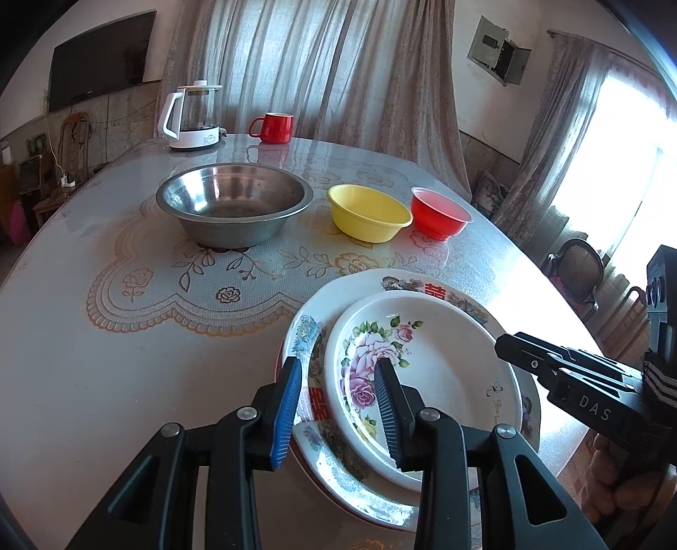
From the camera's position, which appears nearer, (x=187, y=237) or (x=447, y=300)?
(x=447, y=300)

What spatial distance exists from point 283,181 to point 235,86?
1632 mm

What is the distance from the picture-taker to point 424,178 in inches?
28.13

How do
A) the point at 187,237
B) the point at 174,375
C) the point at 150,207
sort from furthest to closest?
1. the point at 150,207
2. the point at 187,237
3. the point at 174,375

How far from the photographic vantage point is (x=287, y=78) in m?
1.251

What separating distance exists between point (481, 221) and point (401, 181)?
0.757ft

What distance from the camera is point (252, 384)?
160 millimetres

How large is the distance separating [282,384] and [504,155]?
3170 millimetres

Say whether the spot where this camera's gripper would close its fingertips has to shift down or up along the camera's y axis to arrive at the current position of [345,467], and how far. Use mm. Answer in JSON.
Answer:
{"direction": "down", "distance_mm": 46}

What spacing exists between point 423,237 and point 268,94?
165.2cm

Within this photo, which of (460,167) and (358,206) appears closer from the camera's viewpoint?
(358,206)

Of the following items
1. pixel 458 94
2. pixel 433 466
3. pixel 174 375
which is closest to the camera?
pixel 433 466

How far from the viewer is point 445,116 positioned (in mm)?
1506

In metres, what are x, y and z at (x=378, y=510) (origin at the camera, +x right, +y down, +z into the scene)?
(0.019, 0.097, 0.087)

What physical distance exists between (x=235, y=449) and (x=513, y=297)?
41.4 centimetres

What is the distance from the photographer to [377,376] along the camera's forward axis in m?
0.110

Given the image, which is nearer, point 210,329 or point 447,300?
point 210,329

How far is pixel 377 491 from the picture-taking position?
96 mm

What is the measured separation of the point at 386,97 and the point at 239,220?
5.997 ft

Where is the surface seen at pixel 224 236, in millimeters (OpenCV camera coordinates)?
(-103, -55, 220)

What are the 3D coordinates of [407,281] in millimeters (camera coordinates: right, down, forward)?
(61, -12, 217)

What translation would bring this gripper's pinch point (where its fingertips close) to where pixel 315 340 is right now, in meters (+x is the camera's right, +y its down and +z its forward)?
(-0.013, -0.008, 0.024)

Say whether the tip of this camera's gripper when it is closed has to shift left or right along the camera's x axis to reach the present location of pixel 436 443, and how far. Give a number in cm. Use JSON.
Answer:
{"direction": "right", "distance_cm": 2.9}

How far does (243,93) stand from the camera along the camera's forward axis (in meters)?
1.247

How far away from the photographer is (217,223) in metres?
0.193

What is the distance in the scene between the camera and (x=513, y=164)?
2.058m

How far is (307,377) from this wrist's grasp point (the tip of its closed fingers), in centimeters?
1.8
